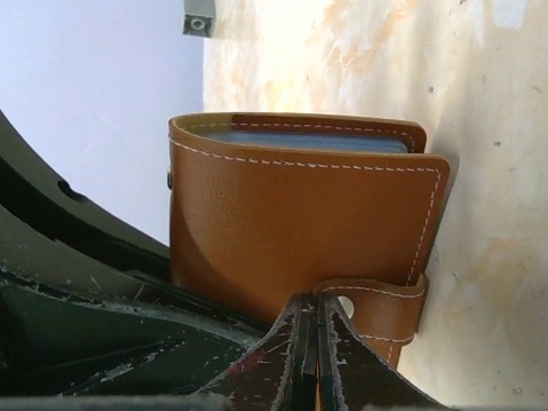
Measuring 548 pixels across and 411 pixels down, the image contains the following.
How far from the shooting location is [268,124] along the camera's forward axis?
14.4 centimetres

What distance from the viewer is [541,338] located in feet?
0.342

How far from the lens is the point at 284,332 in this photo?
4.14 inches

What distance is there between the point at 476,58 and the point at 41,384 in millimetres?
145

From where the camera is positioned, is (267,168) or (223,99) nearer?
(267,168)

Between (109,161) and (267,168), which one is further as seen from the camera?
(109,161)

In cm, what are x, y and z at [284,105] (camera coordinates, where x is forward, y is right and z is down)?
(29.9, 0.7, -5.9)

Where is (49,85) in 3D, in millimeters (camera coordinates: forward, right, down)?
(634, -266, -143)

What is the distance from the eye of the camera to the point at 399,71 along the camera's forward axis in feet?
0.547

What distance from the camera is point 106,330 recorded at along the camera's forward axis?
137mm

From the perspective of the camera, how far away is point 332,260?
0.468 ft

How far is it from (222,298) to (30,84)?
0.576 meters

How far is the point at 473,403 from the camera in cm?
12.7

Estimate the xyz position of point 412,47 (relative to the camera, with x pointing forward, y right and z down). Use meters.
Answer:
(0.159, 0.045, -0.051)

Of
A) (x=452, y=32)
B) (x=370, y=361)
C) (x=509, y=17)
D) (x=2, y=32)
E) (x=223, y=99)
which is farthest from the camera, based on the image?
(x=2, y=32)

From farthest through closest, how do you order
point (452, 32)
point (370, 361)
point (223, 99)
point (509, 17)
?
point (223, 99) → point (452, 32) → point (509, 17) → point (370, 361)

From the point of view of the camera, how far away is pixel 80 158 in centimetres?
65.3

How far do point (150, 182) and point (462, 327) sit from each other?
58.9 cm

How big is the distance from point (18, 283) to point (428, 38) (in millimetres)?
130

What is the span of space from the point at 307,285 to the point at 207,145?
5.1 cm

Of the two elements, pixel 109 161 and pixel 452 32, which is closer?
pixel 452 32

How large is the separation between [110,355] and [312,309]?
0.060 metres

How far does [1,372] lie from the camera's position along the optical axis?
13.1 centimetres
